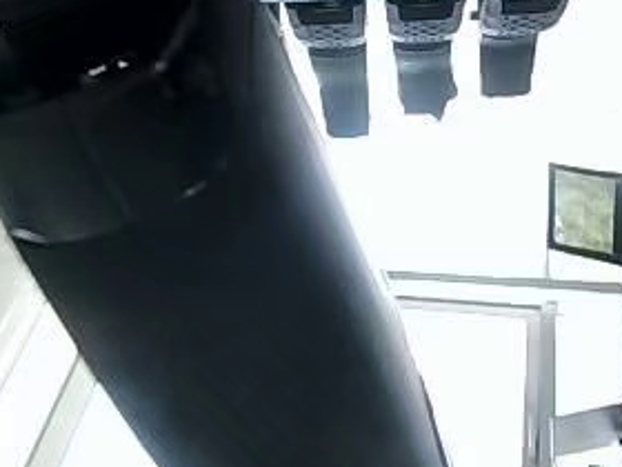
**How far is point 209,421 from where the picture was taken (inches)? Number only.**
2.8

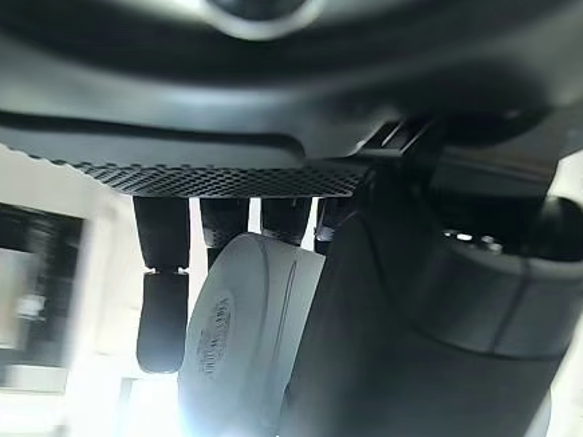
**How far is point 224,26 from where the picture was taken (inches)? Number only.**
1.9

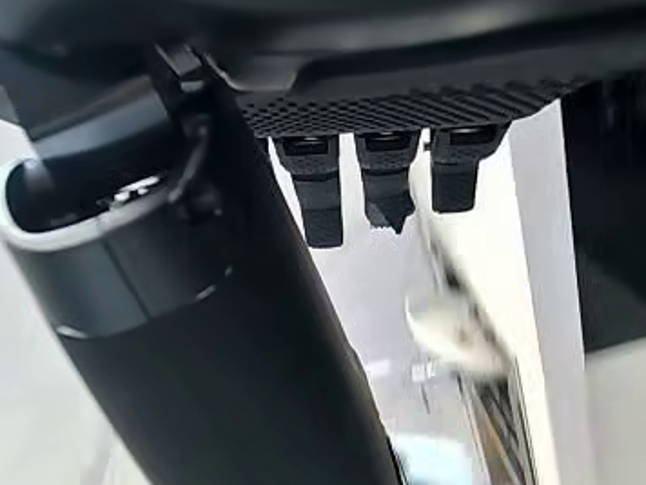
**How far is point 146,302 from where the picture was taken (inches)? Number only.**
2.4

